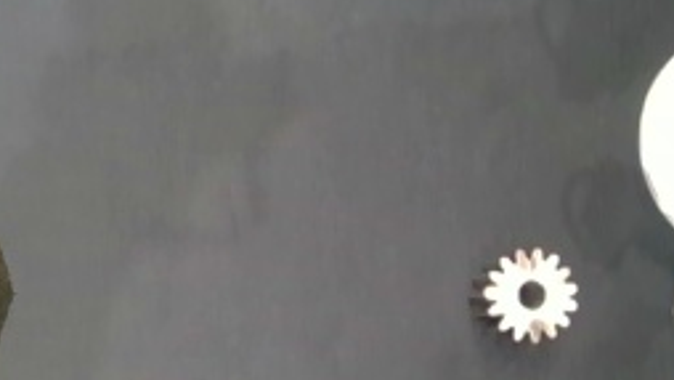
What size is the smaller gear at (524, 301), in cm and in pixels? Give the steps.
Physical size ≈ 4.8 cm
Endpoints: (498, 328), (560, 266)
Apparent size = √((560 - 498)² + (328 - 266)²) = 88 px
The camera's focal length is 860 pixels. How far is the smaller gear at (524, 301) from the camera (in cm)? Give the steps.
Depth = focal length × physical size / apparent size = 860 × 4.8 / 88 = 46.9 cm
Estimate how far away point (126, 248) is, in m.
0.47
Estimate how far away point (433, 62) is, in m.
0.50
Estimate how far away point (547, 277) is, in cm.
46.1
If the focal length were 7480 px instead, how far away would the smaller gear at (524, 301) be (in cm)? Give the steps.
Depth = focal length × physical size / apparent size = 7480 × 4.8 / 88 = 408.0 cm
